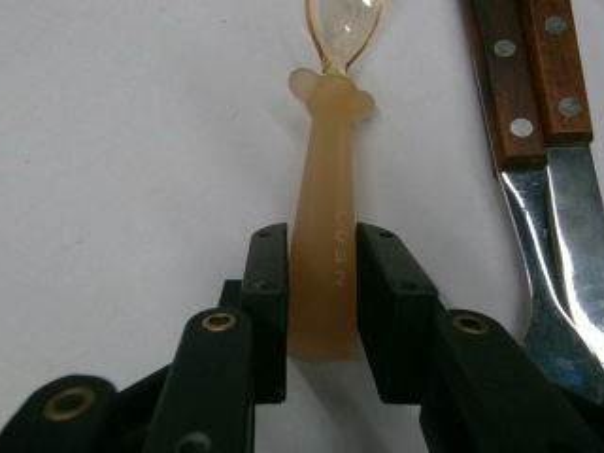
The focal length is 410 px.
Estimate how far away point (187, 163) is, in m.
0.121
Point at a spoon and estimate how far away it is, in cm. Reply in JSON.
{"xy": [342, 19], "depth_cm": 12.8}
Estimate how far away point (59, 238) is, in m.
0.115
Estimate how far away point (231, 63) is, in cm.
13.1
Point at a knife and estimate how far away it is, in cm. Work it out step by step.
Pixel: (521, 33)
Edge pixels: (508, 205), (597, 189)
Apparent span = sqrt((597 - 508)^2 + (205 - 189)^2) = 90 px
True span ≈ 2.5 cm
Depth = focal length * true span / apparent span = 410 * 2.5 / 90 = 11.4 cm
